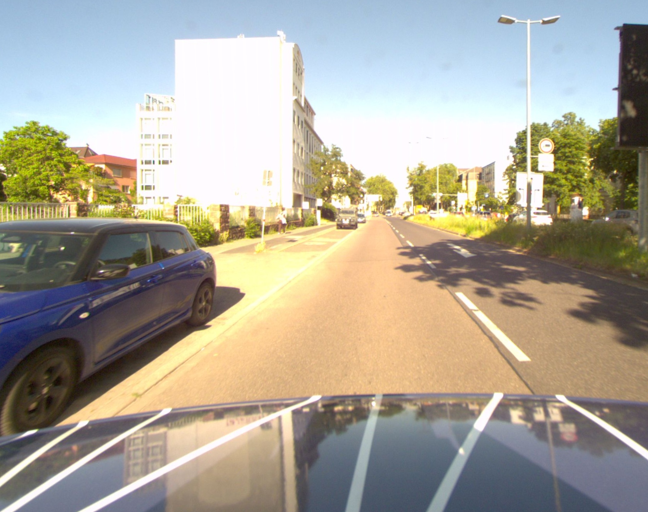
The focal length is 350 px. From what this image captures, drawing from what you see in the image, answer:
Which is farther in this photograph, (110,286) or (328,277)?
(328,277)

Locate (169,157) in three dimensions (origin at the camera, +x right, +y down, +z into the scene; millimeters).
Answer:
(-21638, -14522, 53879)

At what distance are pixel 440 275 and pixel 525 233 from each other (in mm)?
6252

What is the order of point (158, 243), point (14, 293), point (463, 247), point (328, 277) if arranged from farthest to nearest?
point (463, 247), point (328, 277), point (158, 243), point (14, 293)

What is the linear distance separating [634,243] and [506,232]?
5620mm

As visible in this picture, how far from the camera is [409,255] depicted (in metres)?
12.6

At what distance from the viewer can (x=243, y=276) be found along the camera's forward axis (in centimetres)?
981

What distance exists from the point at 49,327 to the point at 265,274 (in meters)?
7.12

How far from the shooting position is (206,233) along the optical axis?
15.3m

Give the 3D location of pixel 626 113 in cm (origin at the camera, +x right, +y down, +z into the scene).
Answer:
(662, -308, 650)

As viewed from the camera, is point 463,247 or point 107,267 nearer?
point 107,267

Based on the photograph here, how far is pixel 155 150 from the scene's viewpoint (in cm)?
5266

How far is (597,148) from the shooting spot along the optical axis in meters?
27.4

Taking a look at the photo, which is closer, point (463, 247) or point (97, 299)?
point (97, 299)

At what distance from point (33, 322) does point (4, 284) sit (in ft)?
1.97

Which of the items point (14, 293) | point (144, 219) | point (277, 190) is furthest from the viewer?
point (277, 190)

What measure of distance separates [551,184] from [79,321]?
164 feet

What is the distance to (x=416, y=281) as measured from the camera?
8144 millimetres

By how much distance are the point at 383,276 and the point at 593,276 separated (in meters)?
4.92

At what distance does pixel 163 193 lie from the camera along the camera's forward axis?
53.5 meters

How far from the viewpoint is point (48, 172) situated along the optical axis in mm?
50905

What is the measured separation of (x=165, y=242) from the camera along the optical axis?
486 cm

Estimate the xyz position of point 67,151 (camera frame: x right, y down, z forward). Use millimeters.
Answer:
(-33587, -14306, 52164)
